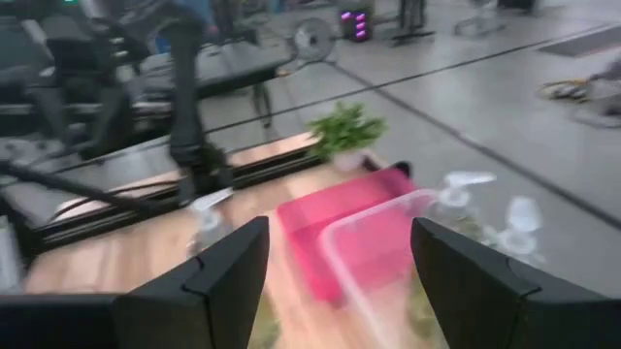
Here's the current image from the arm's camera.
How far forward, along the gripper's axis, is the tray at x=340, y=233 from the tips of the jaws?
About 25.4 centimeters

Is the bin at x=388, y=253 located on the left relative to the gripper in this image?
No

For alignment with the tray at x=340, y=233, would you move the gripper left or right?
Right

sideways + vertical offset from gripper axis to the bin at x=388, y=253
10.3 centimeters right / 20.5 centimeters down

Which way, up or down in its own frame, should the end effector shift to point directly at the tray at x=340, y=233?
Down

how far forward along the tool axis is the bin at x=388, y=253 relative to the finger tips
About 28.7 centimeters

